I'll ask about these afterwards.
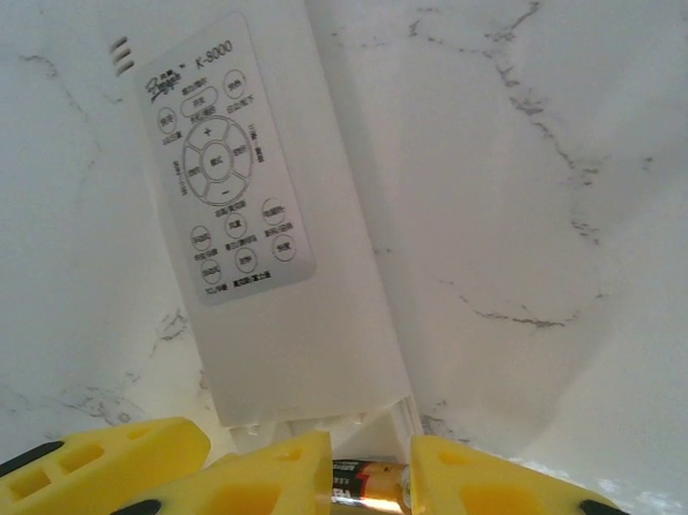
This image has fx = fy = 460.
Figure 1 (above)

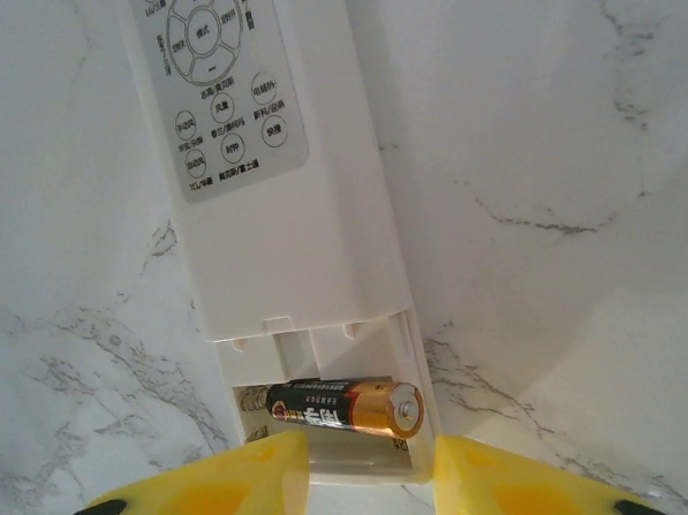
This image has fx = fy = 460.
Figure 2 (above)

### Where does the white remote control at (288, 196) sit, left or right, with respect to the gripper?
Left

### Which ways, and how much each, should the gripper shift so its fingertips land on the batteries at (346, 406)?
Left: 0.5cm, then up: 1.0cm, then forward: 0.4cm

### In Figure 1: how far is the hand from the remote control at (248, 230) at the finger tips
~5.7cm

